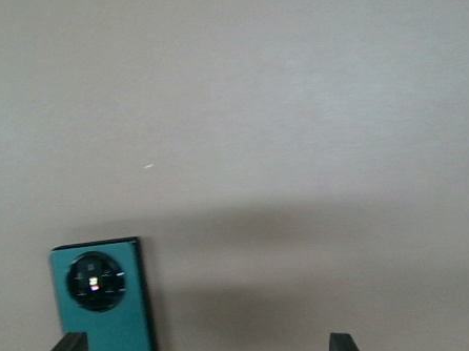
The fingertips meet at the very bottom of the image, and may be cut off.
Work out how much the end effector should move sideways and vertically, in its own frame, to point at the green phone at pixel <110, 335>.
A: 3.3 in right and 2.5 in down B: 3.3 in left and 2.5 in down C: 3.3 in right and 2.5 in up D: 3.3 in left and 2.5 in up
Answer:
B
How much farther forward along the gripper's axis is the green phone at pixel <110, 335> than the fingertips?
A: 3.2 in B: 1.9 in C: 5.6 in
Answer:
C
